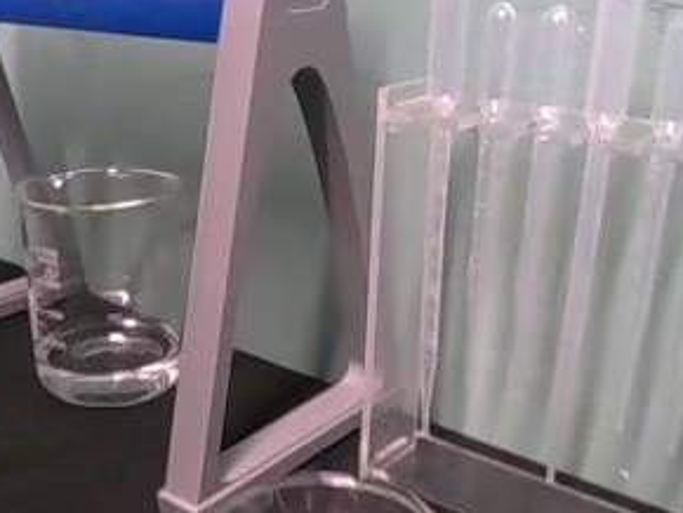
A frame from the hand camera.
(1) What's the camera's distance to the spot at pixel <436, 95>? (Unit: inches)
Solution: 15.4 in
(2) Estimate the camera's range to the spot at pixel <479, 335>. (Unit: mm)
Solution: 470 mm
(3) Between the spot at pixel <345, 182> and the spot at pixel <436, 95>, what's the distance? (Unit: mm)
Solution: 71 mm
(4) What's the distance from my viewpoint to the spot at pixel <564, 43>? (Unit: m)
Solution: 0.352 m
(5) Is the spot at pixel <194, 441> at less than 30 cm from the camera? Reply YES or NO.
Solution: NO
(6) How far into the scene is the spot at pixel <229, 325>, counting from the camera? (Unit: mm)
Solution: 392 mm
